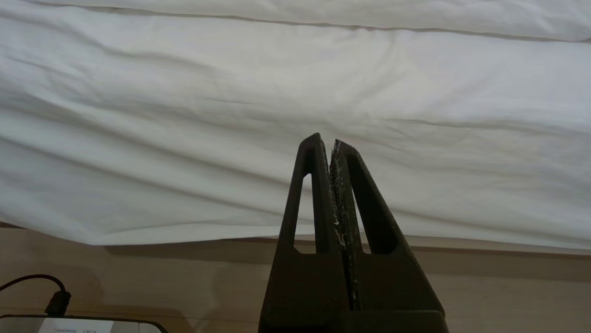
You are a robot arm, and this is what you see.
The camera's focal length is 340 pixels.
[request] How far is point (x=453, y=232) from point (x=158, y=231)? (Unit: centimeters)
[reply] 41.9 cm
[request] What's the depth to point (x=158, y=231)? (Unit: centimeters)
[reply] 50.3 cm
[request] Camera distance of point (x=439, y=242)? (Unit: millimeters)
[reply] 490 mm
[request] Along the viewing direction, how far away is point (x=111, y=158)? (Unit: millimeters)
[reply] 433 mm
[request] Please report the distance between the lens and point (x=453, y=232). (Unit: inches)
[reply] 18.1 in
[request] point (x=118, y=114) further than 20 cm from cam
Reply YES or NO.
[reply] YES
